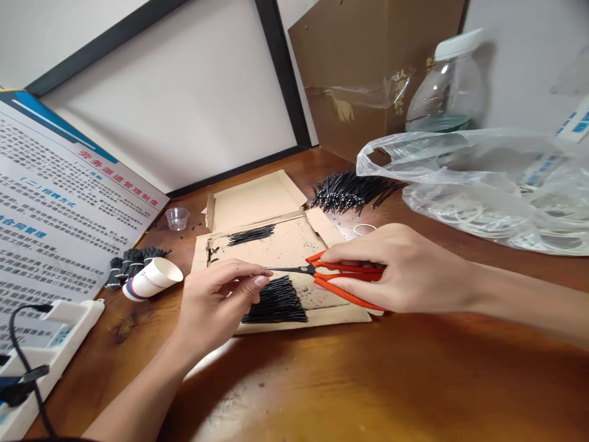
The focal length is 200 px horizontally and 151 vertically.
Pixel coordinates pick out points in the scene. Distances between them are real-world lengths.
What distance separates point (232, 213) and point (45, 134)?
504 mm

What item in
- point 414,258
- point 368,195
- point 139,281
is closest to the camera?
point 414,258

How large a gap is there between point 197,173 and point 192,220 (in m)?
0.270

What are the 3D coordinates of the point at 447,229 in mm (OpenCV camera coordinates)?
(192, 15, 340)

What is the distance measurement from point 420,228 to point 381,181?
0.486 feet

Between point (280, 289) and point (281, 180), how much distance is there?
371mm

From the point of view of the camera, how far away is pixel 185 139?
541mm

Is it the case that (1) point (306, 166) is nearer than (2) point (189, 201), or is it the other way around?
(2) point (189, 201)

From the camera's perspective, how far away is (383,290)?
0.546 ft

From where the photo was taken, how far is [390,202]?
0.397 metres

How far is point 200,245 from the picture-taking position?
36.3 centimetres

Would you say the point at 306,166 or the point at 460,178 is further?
the point at 306,166

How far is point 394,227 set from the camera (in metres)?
0.181

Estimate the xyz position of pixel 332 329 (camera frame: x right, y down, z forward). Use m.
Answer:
(0.038, 0.159, 0.238)

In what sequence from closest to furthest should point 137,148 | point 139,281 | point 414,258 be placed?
1. point 414,258
2. point 139,281
3. point 137,148

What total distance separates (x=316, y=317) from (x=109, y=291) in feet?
1.418

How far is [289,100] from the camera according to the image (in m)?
0.557

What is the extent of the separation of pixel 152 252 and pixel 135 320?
0.170m

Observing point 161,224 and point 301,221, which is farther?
point 161,224

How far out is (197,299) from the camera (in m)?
0.153

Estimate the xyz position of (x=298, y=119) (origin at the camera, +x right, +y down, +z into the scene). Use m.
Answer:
(0.006, -0.386, 0.604)

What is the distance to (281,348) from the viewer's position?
22.7cm

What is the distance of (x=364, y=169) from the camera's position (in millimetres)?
316
